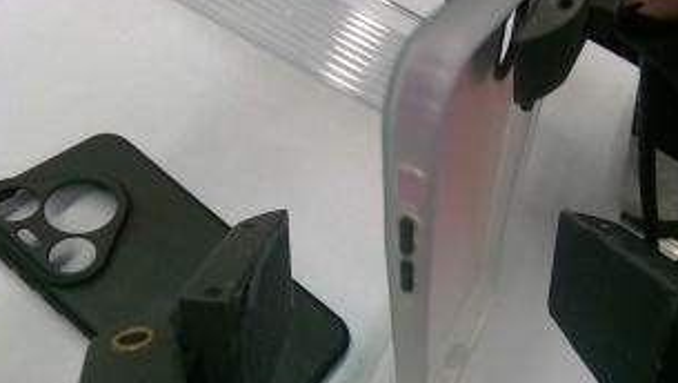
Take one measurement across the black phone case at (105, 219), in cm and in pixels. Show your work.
Actual size: about 7.8 cm
Edge pixels: (42, 295), (152, 164)
Size in the image = sqrt((152 - 42)^2 + (295 - 164)^2) = 171 px
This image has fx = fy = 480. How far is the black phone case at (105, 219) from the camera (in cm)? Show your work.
Distance = focal length * actual size / size in the image = 480 * 7.8 / 171 = 21.9 cm
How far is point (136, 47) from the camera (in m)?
0.29
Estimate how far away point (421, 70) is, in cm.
9.1
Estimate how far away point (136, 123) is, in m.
0.26
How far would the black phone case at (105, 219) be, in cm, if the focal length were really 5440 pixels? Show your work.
Distance = focal length * actual size / size in the image = 5440 * 7.8 / 171 = 248.1 cm
